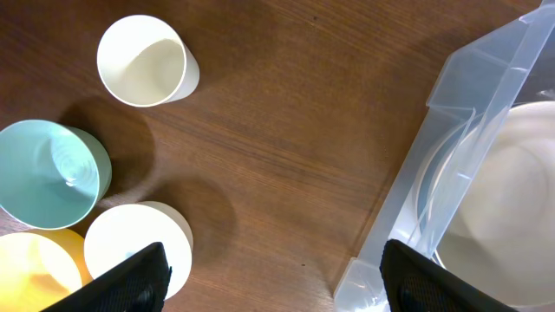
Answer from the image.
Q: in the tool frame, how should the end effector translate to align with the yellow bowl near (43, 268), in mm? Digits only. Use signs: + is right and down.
-302, 215
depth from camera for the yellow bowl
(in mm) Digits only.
359
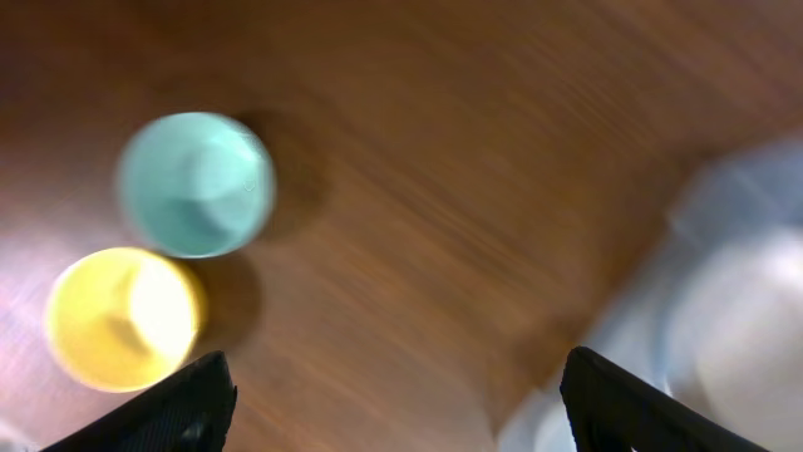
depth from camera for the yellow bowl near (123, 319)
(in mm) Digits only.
378
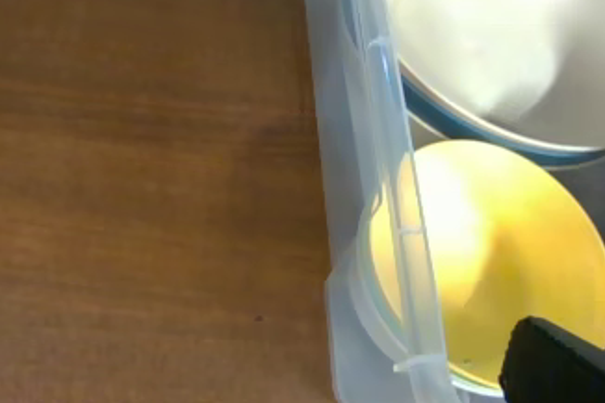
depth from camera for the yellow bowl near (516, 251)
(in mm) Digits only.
335
